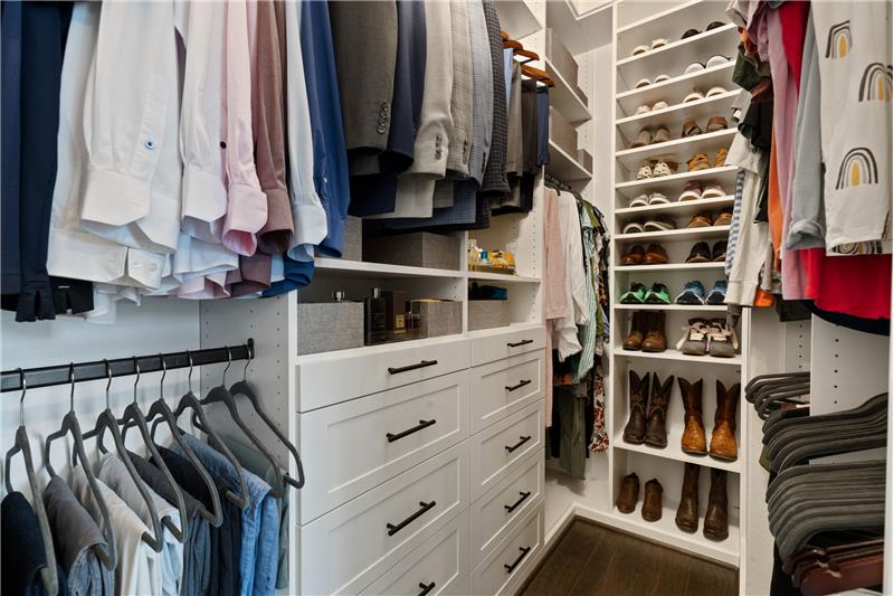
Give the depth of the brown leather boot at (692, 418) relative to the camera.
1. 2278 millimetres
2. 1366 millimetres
1.
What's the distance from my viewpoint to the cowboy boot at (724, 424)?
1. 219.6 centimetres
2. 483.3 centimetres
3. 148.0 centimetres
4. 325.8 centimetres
1.
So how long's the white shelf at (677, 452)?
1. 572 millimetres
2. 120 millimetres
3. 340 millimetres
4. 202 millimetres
1.
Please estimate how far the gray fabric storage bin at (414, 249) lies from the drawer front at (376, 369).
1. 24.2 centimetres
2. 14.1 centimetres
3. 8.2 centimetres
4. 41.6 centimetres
4.
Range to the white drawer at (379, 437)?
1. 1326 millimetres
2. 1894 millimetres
1.
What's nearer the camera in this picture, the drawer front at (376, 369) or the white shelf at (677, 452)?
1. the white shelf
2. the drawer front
2.
